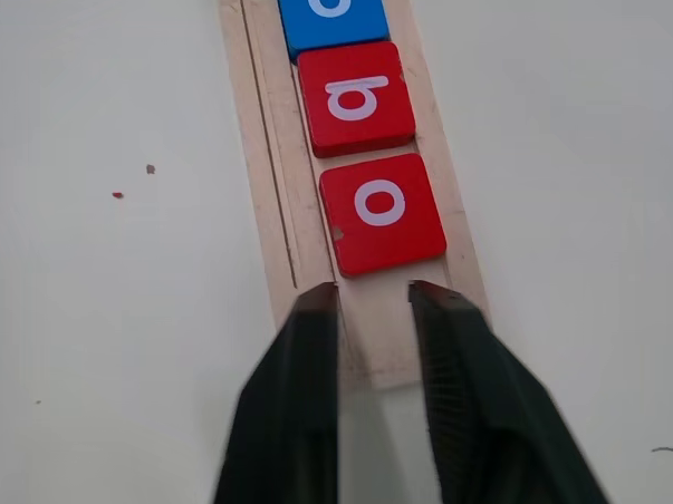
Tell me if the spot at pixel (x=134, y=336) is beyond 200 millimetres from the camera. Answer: no
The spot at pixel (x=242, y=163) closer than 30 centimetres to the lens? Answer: yes
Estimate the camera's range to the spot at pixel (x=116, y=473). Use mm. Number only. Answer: 126
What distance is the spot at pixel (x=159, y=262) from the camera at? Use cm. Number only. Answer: 14
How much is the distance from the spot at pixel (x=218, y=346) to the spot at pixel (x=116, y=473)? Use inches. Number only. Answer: 2
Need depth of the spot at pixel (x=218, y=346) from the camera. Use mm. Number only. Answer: 134
